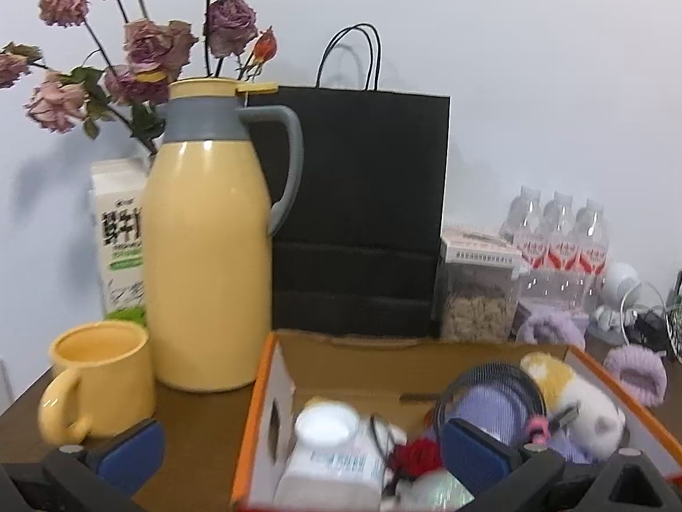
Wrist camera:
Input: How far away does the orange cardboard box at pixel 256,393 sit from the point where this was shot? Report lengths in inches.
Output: approximately 12.0 in
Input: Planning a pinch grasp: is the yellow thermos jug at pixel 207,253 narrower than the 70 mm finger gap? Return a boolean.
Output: false
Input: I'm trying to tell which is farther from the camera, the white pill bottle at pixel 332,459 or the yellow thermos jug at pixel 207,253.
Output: the yellow thermos jug
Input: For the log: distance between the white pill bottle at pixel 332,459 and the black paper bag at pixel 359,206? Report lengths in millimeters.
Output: approximately 339 mm
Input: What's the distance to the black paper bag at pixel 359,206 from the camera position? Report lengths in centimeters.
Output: approximately 51.5 cm
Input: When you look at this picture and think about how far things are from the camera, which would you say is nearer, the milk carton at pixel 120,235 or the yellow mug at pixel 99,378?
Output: the yellow mug
